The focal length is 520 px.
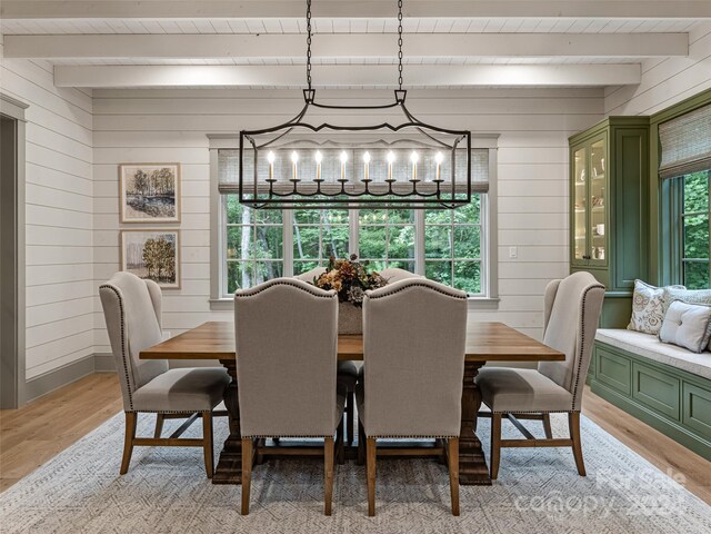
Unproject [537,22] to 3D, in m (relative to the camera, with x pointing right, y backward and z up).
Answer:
(1.35, -3.88, 1.81)

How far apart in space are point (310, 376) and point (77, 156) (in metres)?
3.82

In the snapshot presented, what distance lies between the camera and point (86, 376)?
5039 millimetres

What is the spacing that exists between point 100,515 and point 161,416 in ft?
2.61

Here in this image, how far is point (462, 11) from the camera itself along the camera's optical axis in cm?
358

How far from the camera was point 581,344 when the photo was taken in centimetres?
267

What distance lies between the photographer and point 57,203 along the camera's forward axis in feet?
15.0

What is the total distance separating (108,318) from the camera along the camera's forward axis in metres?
2.66

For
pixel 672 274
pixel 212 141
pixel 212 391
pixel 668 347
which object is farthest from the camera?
pixel 212 141

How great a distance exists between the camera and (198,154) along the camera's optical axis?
518 centimetres

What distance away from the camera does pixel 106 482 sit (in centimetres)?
271

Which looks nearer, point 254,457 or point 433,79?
point 254,457

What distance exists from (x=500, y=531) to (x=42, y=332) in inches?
155

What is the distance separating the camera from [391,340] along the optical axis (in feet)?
7.57

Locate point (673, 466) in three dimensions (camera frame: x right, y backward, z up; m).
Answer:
(1.77, -2.90, -1.11)

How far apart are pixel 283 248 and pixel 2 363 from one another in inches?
99.4

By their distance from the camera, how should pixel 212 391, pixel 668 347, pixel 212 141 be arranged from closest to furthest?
pixel 212 391 < pixel 668 347 < pixel 212 141

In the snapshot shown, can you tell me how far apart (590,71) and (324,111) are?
7.97 ft

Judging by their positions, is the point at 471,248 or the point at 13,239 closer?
the point at 13,239

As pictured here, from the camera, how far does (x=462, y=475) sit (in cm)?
269

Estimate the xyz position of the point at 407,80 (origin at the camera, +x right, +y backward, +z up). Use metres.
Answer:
(0.46, -4.65, 1.65)

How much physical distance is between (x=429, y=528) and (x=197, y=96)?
4.45m

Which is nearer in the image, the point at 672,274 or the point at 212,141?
the point at 672,274
